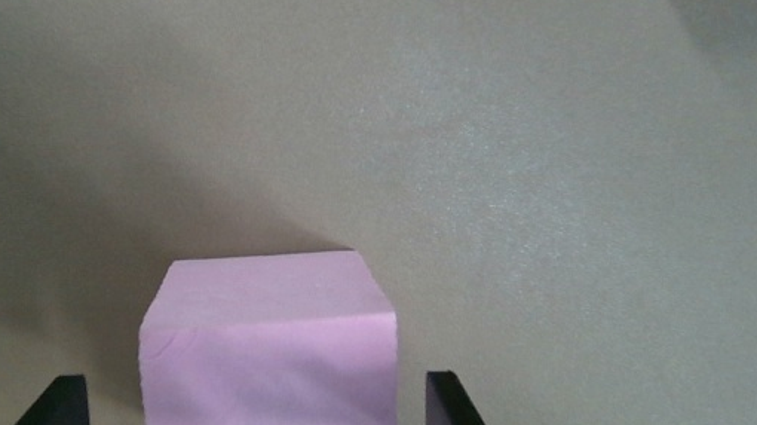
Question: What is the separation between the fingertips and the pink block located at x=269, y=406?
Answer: Around 2.9cm

